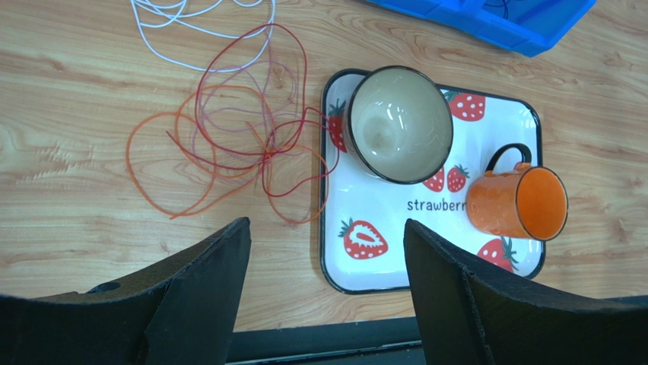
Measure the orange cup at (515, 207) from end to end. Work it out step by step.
True size ≈ 10.2 cm
Edges: (495, 235), (545, 168)
Apparent size = √((545 - 495)² + (235 - 168)²) = 84 px
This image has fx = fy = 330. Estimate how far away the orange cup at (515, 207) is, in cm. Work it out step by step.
Distance from the camera = focal length × true size / apparent size = 330 × 10.2 / 84 = 40.1 cm
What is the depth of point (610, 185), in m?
0.575
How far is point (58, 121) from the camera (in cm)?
30.3
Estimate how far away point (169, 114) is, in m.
0.336
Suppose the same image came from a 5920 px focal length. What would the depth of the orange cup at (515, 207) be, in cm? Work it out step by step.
Distance from the camera = focal length × true size / apparent size = 5920 × 10.2 / 84 = 718.9 cm
